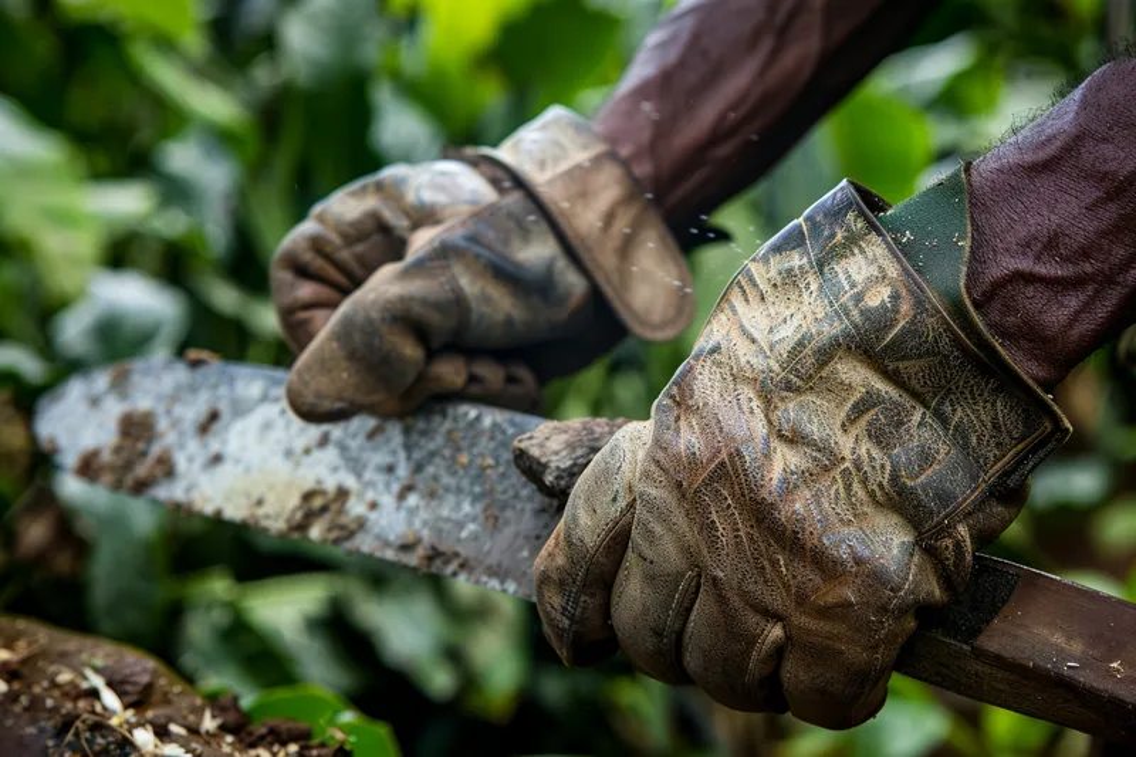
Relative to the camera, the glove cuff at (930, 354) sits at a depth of 484 mm.
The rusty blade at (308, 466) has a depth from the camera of 658 mm.
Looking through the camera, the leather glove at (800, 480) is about 486 mm away.
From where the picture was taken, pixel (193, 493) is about 690 mm away.
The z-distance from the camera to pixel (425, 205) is 649 mm.
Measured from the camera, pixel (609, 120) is 698 mm away.
